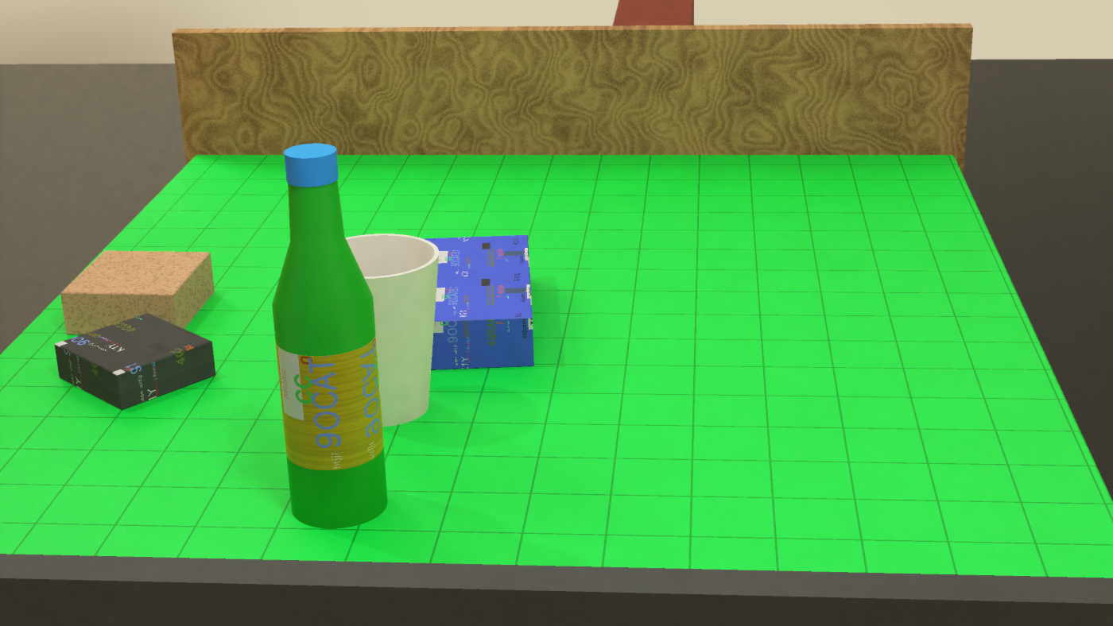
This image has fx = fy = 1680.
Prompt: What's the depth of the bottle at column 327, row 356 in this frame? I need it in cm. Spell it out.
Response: Ninety-nine centimetres

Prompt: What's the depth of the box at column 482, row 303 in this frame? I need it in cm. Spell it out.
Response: One hundred twenty-six centimetres

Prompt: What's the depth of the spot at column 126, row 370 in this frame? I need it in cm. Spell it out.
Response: One hundred nineteen centimetres

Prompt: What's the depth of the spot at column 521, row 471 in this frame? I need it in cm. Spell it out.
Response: One hundred nine centimetres

